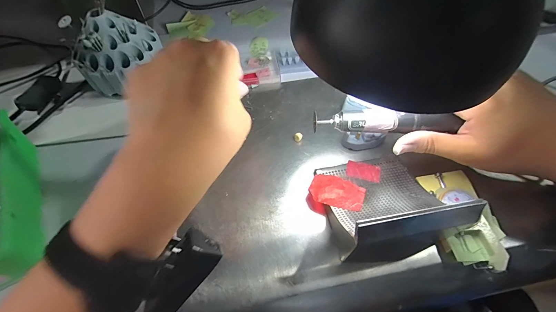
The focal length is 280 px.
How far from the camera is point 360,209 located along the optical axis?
0.843 ft

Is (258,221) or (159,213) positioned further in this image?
(258,221)

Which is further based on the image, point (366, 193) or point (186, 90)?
point (366, 193)

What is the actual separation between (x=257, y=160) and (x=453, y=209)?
191 millimetres

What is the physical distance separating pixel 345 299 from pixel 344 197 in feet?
0.298

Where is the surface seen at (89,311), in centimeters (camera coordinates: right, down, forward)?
(-10.4, 8.6, 15.2)

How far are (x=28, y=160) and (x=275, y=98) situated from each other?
28.5cm

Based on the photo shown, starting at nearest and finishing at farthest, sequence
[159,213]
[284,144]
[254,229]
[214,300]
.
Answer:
[159,213] < [214,300] < [254,229] < [284,144]

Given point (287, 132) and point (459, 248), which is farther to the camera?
point (287, 132)

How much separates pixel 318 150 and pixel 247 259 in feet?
0.475

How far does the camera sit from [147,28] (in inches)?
14.43

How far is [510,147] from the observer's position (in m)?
0.233

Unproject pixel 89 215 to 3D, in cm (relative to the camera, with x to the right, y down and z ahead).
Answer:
(-11.3, 3.6, 16.5)

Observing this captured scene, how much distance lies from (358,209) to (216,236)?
139 mm

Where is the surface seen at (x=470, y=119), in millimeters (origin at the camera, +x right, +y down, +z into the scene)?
(162, -31, 231)

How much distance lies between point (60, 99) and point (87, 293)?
324 mm

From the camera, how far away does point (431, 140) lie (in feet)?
0.823

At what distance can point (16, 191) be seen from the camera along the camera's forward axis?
0.245 metres

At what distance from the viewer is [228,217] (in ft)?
0.912

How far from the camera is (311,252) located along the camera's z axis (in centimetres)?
25.9

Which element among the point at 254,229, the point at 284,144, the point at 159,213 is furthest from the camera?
the point at 284,144

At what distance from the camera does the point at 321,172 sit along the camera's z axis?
0.987 feet

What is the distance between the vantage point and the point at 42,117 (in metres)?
0.345
